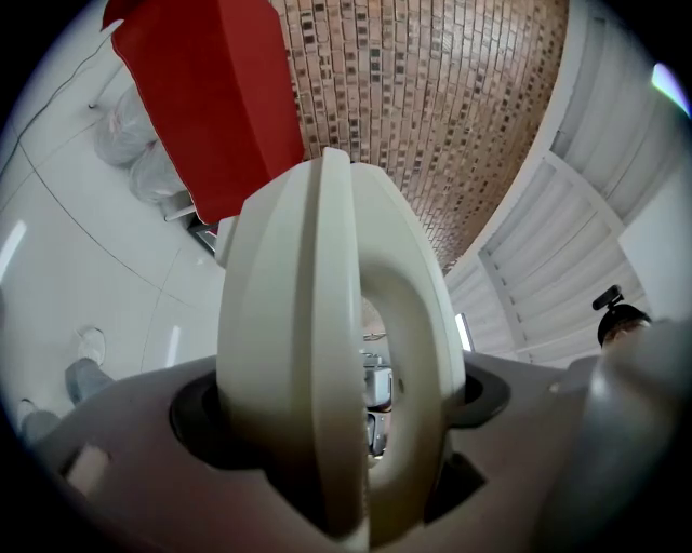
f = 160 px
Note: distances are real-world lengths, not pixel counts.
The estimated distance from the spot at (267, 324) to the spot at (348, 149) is 117 cm.
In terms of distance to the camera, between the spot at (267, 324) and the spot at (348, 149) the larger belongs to the spot at (348, 149).
